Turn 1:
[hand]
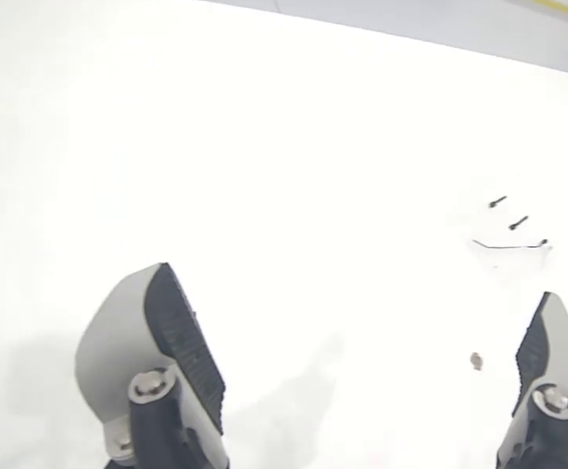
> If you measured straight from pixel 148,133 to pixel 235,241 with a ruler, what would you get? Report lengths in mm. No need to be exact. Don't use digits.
Ninety-six millimetres
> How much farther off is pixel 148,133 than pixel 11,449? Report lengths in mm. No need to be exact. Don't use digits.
One hundred five millimetres
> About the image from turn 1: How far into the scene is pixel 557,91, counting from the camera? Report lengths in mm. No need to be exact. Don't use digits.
Four hundred eighty-one millimetres
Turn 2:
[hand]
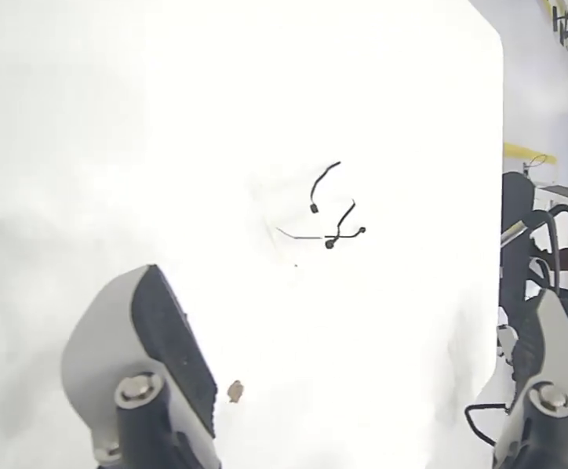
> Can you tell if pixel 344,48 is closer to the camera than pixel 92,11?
No
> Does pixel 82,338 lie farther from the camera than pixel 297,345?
No
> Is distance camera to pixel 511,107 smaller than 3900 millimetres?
Yes
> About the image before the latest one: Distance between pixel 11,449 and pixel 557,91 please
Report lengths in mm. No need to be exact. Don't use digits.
Six hundred fifty-nine millimetres
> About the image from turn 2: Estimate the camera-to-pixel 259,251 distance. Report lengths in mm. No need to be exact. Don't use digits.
Two hundred forty-two millimetres
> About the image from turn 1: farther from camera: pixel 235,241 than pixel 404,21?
No
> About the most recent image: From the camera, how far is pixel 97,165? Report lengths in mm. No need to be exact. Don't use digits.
One hundred eighty millimetres
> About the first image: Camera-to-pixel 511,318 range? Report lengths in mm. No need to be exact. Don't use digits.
Two hundred eighty-one millimetres
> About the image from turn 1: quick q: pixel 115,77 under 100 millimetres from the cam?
No
